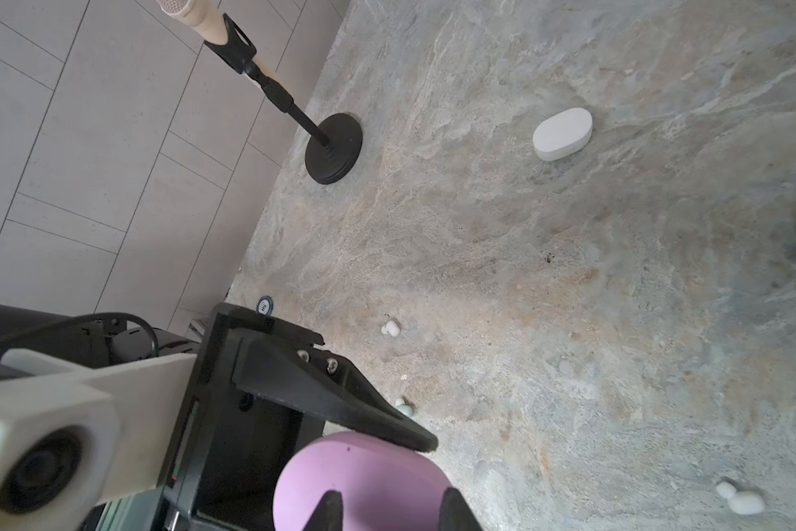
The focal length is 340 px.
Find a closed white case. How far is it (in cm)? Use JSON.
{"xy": [563, 133], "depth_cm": 37.9}
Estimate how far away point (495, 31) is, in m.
0.477
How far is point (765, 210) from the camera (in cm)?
30.1
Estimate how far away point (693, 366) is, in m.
0.306
